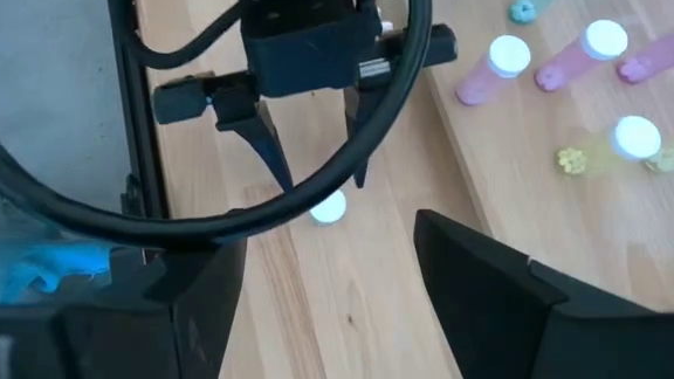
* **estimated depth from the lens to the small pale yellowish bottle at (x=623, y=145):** 0.23 meters
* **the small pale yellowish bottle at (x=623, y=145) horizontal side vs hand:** right
